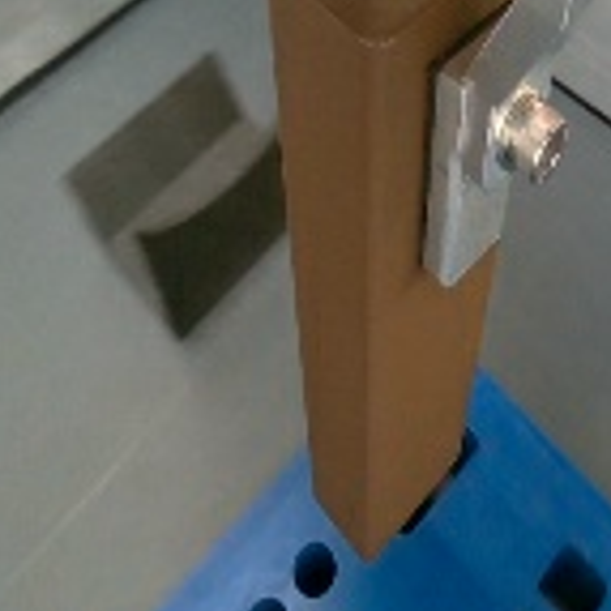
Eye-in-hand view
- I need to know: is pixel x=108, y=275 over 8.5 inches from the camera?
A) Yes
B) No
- A) Yes
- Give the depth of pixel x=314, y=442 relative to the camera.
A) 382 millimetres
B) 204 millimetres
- B) 204 millimetres
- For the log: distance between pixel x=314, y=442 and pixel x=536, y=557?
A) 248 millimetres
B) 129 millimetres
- B) 129 millimetres
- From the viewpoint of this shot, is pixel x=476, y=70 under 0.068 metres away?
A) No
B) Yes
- A) No
